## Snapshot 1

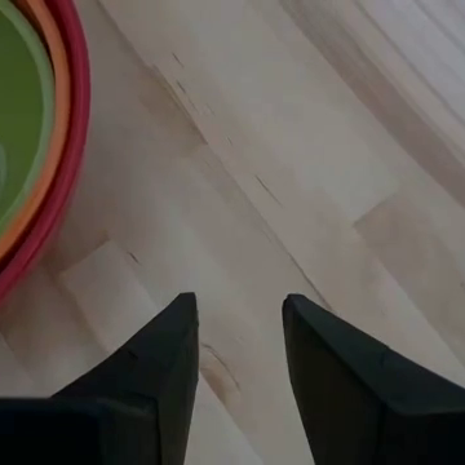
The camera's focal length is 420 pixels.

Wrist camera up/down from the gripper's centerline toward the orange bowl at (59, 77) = up
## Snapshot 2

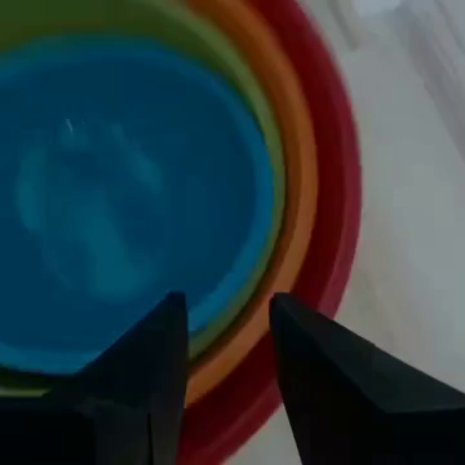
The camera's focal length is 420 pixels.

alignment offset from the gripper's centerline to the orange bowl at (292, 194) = 32 mm right, then 11 mm up
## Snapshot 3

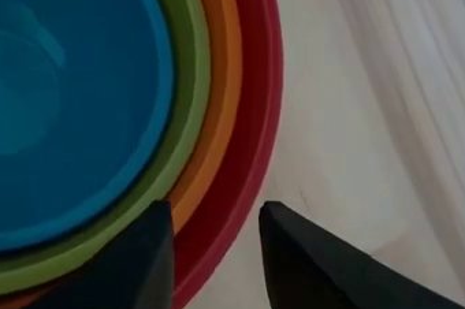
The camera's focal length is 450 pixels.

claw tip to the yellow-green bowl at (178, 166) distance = 72 mm
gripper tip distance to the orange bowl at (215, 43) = 104 mm
